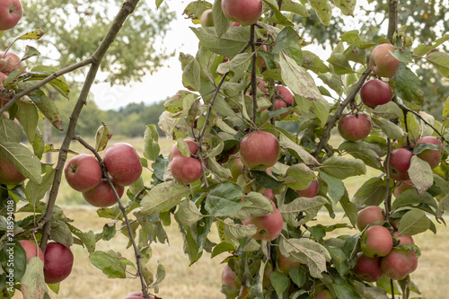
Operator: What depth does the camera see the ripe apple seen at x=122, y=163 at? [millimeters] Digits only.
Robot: 1119
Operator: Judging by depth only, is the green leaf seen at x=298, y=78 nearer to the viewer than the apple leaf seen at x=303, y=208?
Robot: yep
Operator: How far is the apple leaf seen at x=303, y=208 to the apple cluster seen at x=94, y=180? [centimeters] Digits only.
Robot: 36.5
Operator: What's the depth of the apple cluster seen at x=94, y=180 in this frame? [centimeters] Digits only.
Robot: 110.7
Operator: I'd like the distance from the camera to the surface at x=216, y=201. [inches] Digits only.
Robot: 37.3
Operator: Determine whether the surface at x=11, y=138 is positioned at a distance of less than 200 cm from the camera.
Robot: yep
